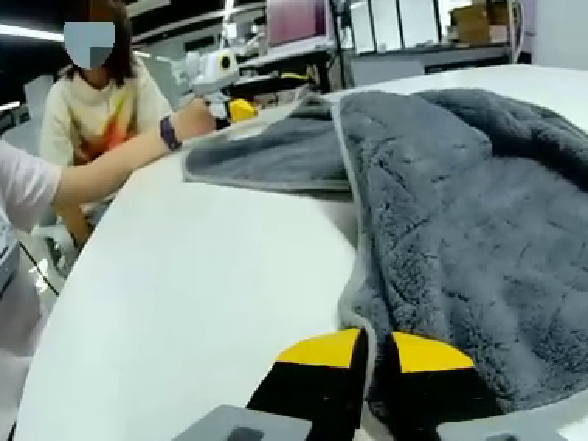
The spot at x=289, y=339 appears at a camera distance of 14.3 centimeters.
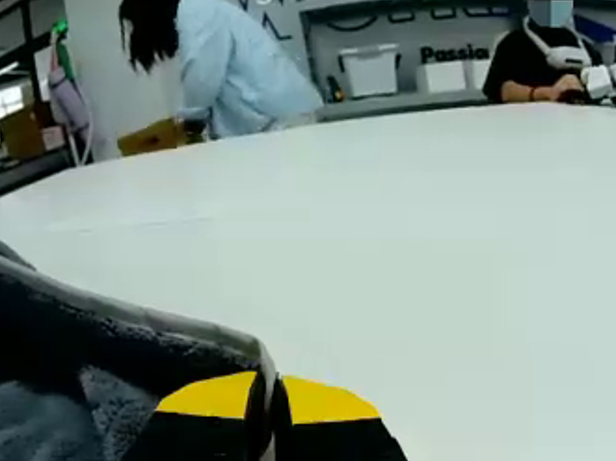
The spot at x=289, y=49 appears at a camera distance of 240.5 centimeters.
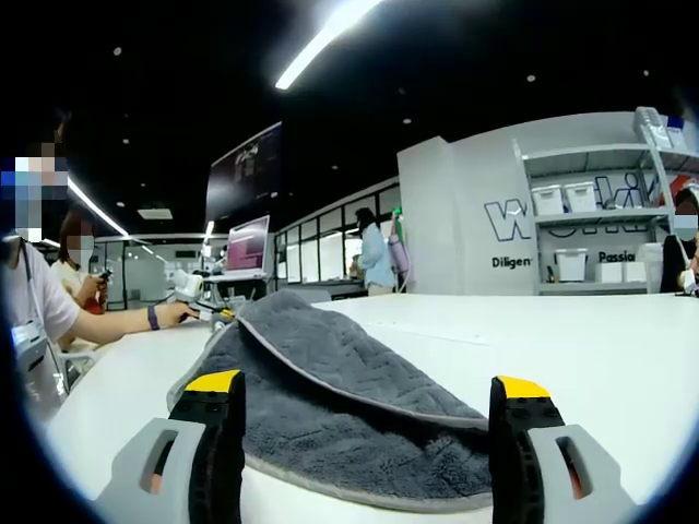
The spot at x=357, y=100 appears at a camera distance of 209.4 centimeters.
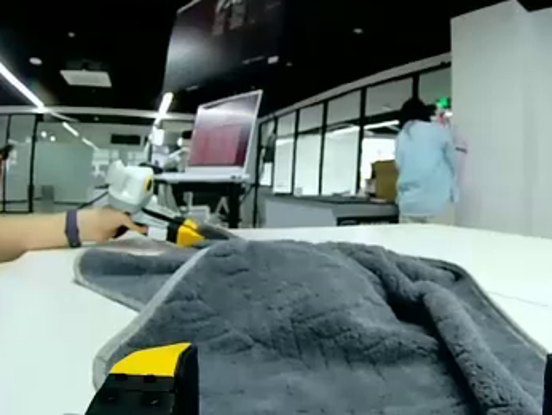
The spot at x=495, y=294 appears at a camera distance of 31.1 centimeters.
